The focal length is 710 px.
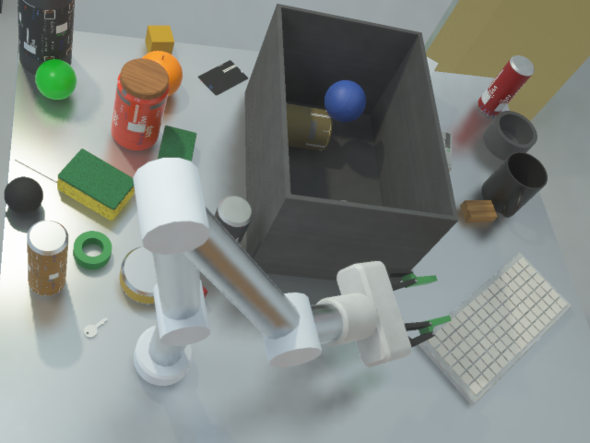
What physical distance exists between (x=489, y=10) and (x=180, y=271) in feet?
6.34

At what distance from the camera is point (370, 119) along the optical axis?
1387 mm

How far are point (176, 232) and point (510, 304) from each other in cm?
78.5

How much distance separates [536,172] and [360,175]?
0.34 metres

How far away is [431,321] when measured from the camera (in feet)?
3.32

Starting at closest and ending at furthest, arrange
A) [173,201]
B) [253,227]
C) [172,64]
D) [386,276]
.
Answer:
[173,201]
[386,276]
[253,227]
[172,64]

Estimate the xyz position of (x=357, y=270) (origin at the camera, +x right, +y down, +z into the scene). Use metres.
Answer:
(0.081, 0.064, 0.925)

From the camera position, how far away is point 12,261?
3.352 ft

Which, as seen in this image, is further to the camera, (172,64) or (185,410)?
(172,64)

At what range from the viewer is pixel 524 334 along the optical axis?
121.2 centimetres

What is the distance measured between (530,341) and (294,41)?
65.1 cm

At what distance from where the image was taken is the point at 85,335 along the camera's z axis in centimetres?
99.7

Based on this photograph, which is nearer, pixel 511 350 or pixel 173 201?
pixel 173 201

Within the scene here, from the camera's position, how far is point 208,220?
0.67 metres

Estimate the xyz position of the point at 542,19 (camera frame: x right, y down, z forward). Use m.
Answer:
(0.823, -0.671, 2.378)

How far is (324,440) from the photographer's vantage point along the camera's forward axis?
1026mm

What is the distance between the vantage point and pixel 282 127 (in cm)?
101.9
